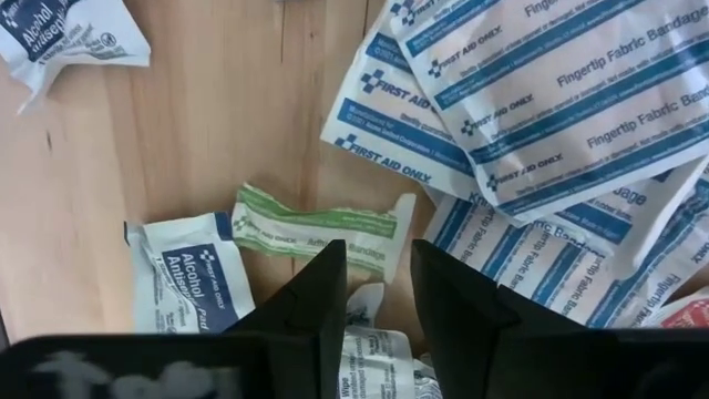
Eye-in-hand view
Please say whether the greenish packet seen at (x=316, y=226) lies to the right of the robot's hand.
no
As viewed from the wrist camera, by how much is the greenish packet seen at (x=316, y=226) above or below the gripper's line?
up: 6 millimeters
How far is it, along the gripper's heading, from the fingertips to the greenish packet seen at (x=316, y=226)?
approximately 9 millimeters
